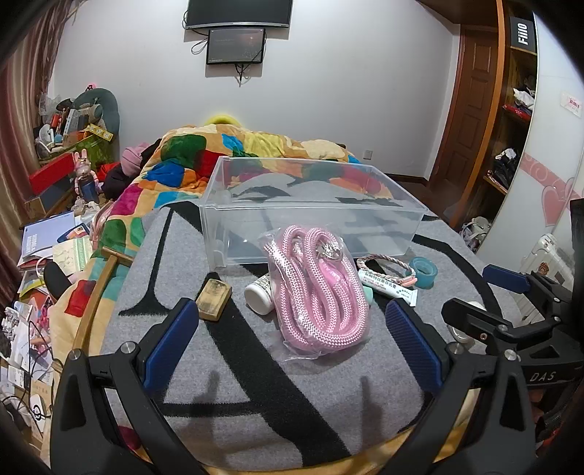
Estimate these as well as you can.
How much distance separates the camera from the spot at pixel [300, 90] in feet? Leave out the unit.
4.8
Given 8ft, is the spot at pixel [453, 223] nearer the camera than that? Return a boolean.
true
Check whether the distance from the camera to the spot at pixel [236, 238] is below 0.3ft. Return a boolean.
false
